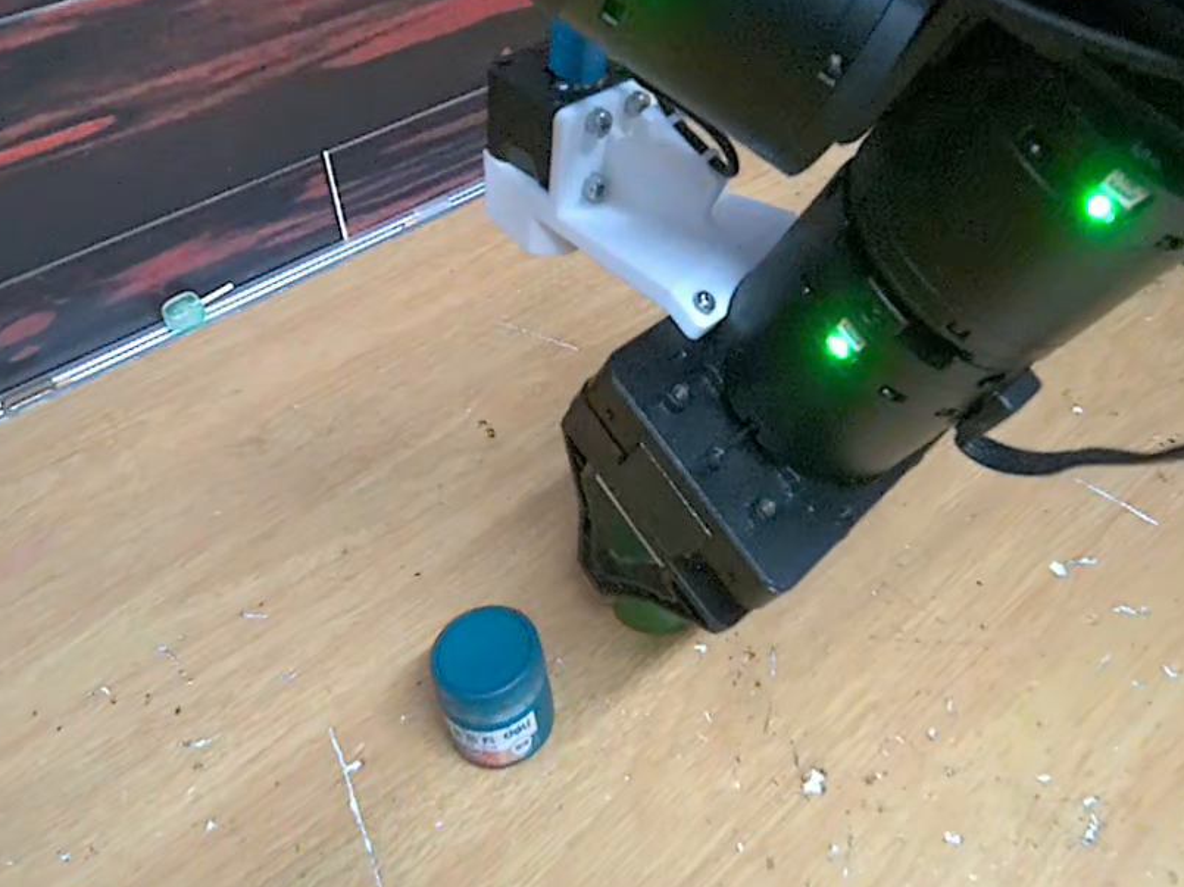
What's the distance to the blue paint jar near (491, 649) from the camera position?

11.3 in

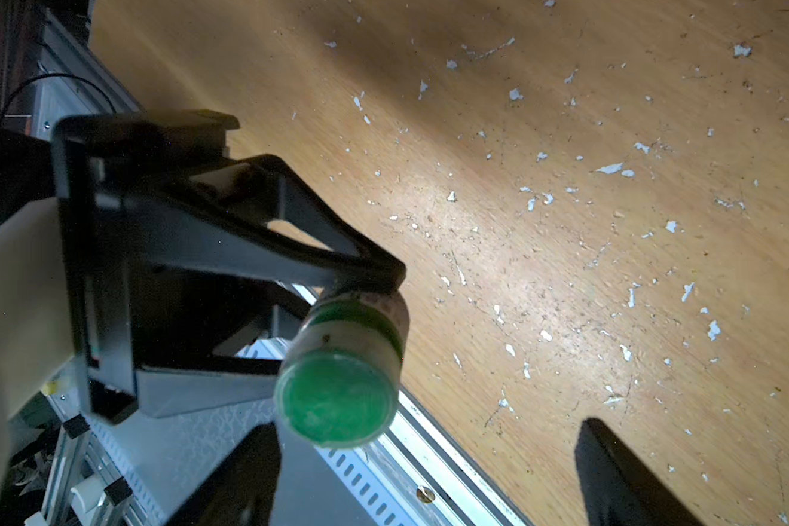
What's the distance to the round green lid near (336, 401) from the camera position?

4.0 in

